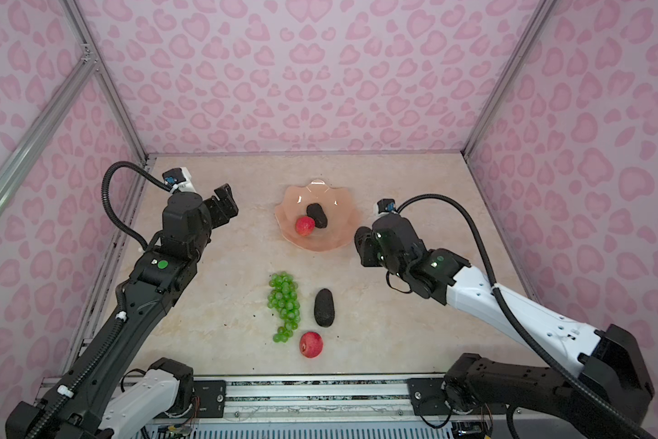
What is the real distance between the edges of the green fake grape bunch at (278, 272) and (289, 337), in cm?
15.5
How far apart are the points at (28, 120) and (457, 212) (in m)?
0.918
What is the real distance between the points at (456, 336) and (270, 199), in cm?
62.8
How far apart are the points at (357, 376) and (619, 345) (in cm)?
50.5
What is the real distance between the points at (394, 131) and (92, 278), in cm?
106.8
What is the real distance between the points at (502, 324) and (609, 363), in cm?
12.8
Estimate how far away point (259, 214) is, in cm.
107.2
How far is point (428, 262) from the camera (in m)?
0.580
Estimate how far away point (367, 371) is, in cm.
79.3
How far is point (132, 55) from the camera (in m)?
0.983
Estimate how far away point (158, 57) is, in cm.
98.2
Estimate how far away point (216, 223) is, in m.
0.691
